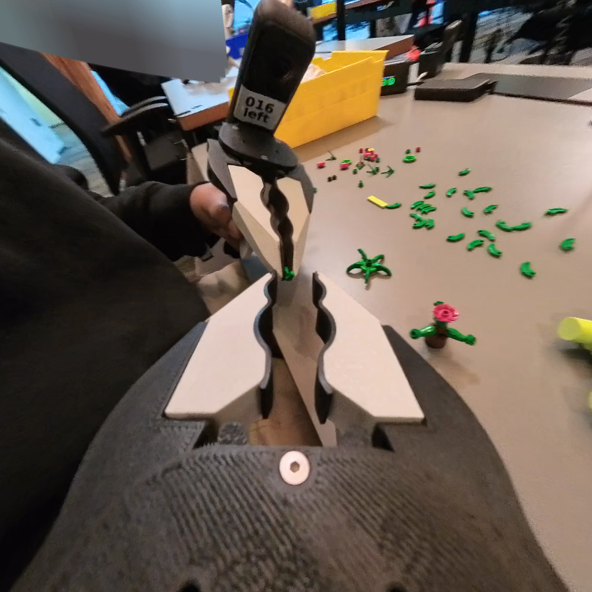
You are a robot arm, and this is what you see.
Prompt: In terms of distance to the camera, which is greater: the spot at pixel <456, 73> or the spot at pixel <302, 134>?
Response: spot at pixel <456, 73>

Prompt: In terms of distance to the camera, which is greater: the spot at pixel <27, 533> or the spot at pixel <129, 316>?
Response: spot at pixel <129, 316>

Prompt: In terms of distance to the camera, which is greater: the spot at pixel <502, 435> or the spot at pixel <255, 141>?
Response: spot at pixel <255, 141>

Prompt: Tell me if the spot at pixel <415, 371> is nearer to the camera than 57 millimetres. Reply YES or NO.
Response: NO

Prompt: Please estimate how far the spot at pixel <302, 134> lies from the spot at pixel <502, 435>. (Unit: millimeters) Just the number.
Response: 565

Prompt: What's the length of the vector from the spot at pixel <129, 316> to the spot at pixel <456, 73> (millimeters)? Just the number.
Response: 900

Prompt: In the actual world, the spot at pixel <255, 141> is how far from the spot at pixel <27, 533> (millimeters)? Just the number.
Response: 287

